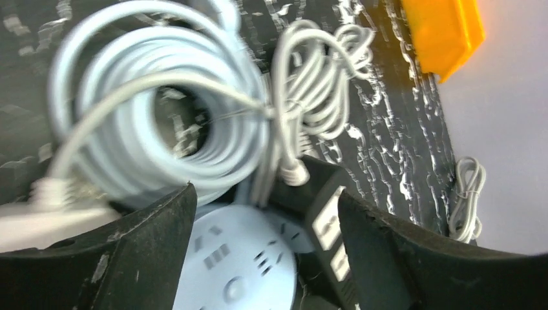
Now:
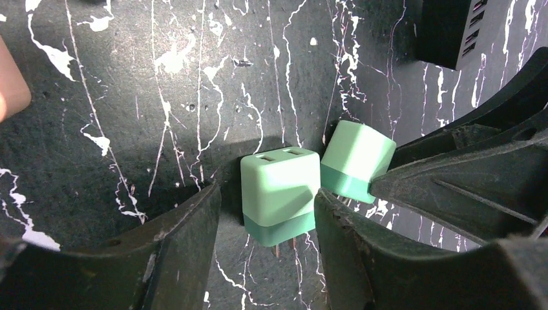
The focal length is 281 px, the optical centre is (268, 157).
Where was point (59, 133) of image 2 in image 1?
out of view
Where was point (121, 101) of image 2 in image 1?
out of view
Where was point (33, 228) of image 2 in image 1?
out of view
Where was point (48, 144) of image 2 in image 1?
out of view
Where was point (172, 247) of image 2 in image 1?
on the gripper
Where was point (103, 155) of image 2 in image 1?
out of view
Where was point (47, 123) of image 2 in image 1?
out of view
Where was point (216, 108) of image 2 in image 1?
out of view
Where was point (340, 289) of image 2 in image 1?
on the gripper
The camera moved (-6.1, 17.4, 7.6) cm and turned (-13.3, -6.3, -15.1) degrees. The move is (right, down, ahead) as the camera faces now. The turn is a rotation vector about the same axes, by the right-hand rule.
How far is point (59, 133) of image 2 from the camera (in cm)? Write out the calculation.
Match in image 1: out of view, so can't triangulate
Estimated depth ≈ 10.8 cm
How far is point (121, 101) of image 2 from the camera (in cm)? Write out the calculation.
Match in image 1: out of view, so can't triangulate
Estimated depth ≈ 11.7 cm
